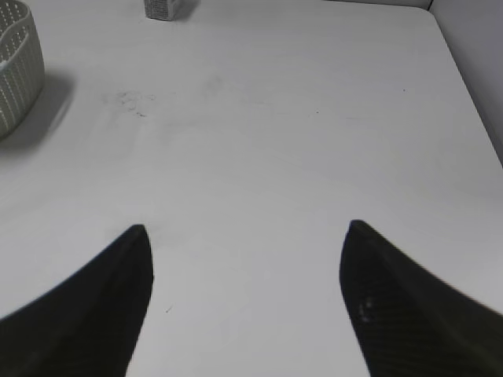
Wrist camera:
Teleop check: in the wrist view, should I jog up or down to line up with the basket at (21, 64), and how far? Answer in cm. -> 1.2 centimeters up
Tell me the sideways distance I'd have to cover to line up with the basket at (21, 64). Answer in cm. -> 22.1 centimeters to the left
Would a 70 centimeters advance of the TCP along its approach vector fall short of the basket at (21, 64)? Yes or no? -> no
